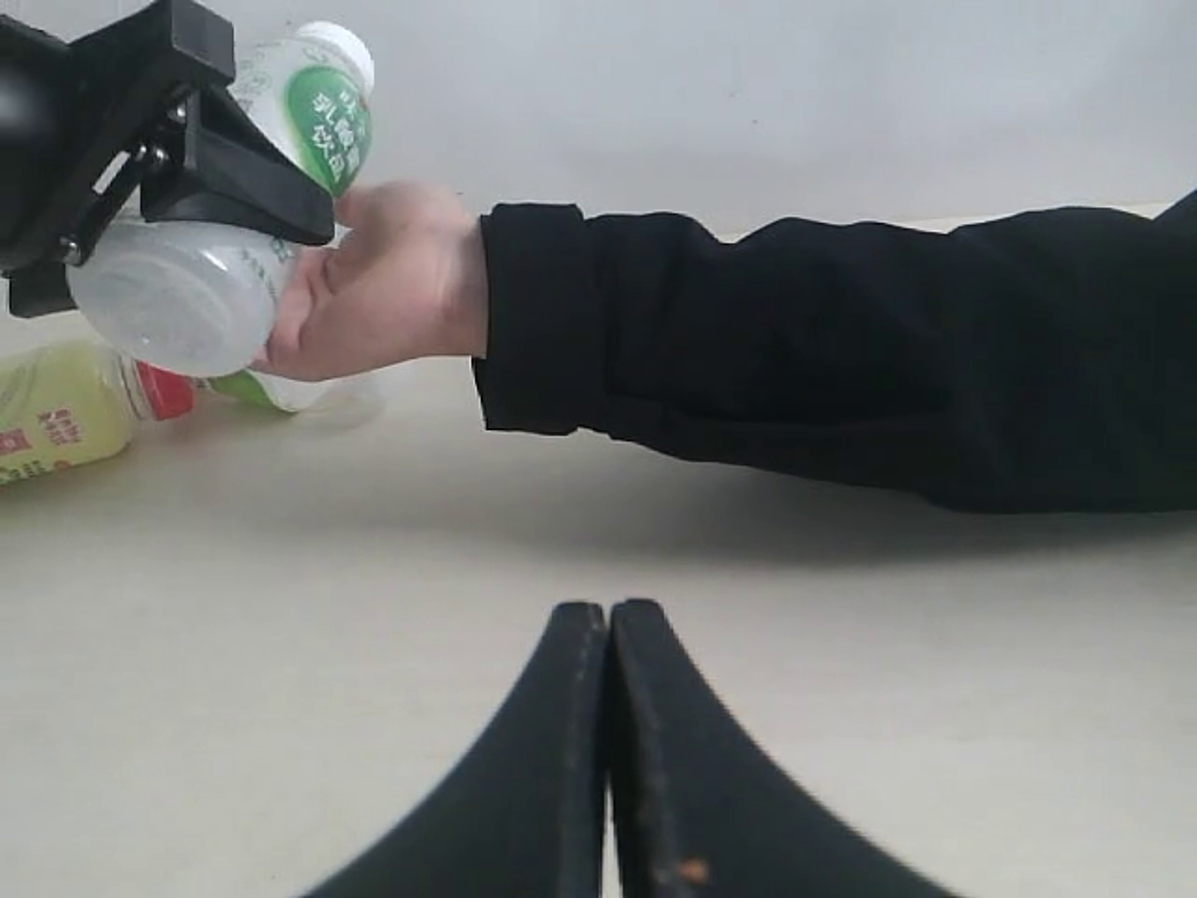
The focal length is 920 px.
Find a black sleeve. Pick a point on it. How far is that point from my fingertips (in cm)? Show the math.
Where the fingertips would meet: pixel (608, 671), depth ≈ 12.0 cm
Black sleeve: pixel (995, 365), depth ≈ 32.3 cm
Ahead = object depth − fingertip depth = 32.3 − 12.0 = 20.3 cm
Right of the fingertips ≈ 13.7 cm
Down from the fingertips ≈ -5.0 cm
Straight-line distance = √(ahead² + right² + down²) = √(20.3² + 13.7² + (-5.0)²) = 25.0 cm
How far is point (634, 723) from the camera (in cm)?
8.8
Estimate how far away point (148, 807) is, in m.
0.306
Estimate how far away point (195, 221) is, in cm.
27.5
